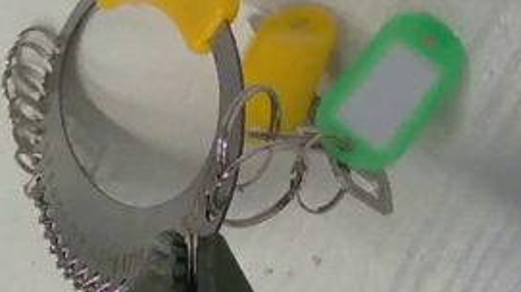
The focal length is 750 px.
Operator: Which direction word would mislead someone about where the green-tagged key at <375, 110> is relative to the yellow-tagged key at <295, 43>, right or left?
Robot: left
Operator: Passing an item from the spot of the green-tagged key at <375, 110> to the spot of the yellow-tagged key at <295, 43>, which image direction does it move: right or left?
Robot: left
